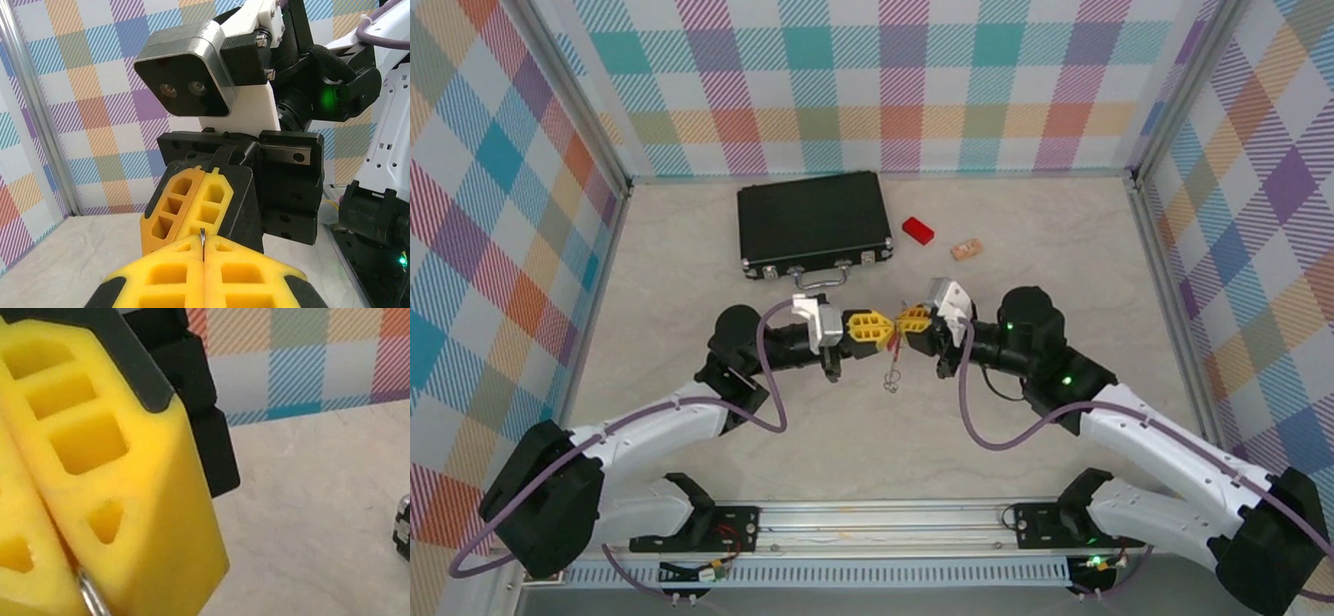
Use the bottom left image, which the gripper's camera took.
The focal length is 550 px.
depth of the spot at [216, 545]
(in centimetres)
9.2 centimetres
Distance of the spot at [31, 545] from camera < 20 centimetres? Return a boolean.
true
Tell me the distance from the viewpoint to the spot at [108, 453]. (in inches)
3.5 inches
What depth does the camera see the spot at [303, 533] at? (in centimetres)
54.5 centimetres
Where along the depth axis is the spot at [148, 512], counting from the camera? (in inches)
2.9 inches
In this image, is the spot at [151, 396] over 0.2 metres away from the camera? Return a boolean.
false
